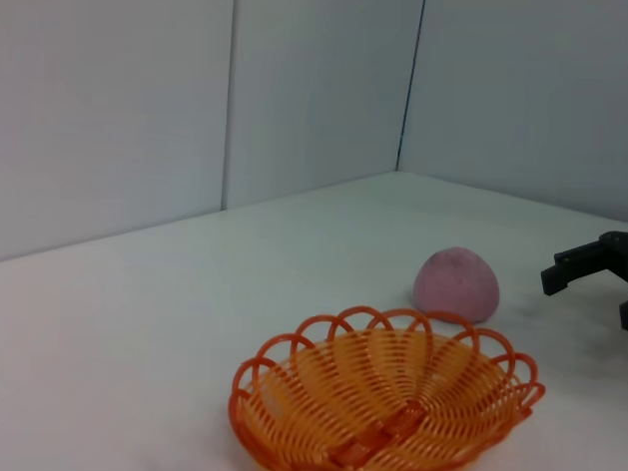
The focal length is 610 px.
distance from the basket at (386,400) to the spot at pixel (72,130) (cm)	31.8
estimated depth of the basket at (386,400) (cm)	32.4
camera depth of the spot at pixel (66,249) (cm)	49.2
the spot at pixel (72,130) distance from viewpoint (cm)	47.1
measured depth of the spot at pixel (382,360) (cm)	34.7
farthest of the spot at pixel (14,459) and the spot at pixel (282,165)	spot at pixel (282,165)
